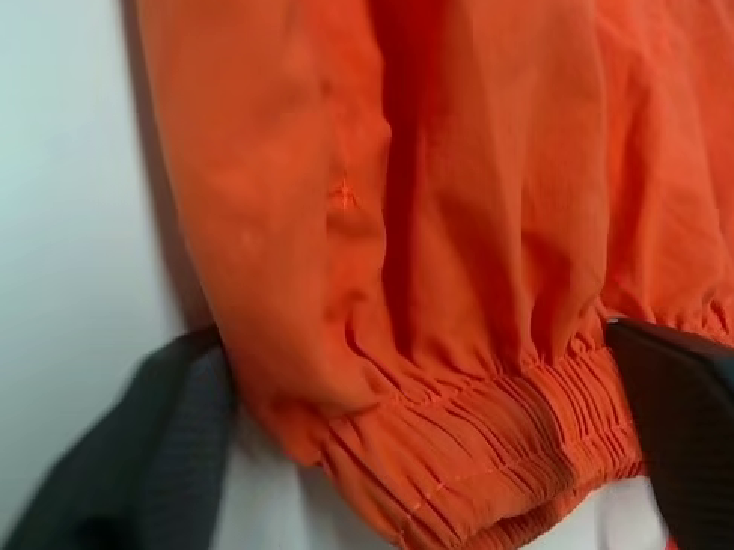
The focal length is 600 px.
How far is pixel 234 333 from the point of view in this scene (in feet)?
0.274

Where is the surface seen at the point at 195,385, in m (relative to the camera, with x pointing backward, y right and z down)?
(-0.074, -0.021, 0.014)

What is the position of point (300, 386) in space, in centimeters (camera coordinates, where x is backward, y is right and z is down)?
(-8.6, -0.9, 1.6)

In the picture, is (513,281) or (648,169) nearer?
(513,281)

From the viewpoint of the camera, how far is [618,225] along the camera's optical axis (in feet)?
0.440

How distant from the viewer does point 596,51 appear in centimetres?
11.1

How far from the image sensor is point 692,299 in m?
0.135

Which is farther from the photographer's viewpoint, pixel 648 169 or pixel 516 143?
pixel 648 169

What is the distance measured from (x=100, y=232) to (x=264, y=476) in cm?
4.4

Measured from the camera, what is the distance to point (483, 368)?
0.108 metres

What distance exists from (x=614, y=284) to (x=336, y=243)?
0.067 m

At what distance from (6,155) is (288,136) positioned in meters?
0.038

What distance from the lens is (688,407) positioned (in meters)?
0.078

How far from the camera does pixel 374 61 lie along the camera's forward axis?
0.103m

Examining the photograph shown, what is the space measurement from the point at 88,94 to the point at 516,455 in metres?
0.089

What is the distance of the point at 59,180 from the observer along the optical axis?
0.084 metres

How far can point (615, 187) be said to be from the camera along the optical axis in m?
0.142

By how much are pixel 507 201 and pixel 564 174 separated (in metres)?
0.016

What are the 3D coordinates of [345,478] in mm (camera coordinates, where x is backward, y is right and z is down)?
(-90, -3, 31)

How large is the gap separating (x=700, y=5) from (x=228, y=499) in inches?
8.78

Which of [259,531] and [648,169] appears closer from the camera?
[259,531]
